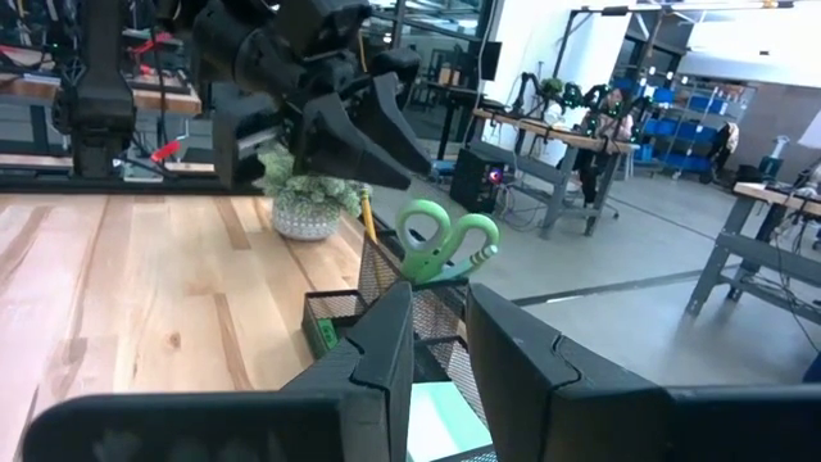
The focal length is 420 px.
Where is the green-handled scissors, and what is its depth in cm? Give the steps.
Location: (429, 254)
Edges: (424, 201), (452, 255)
Size in pixels = √((452 − 424)² + (255 − 201)²) = 61 px
Real size ≈ 4.7 cm
Distance = focal length × real size ÷ size in pixels = 420 × 4.7 ÷ 61 = 32.4 cm
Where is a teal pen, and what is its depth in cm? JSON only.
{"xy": [468, 265], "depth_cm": 31.9}
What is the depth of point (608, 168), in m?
3.497
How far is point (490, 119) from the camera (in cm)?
356.8
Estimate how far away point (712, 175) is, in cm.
522.2
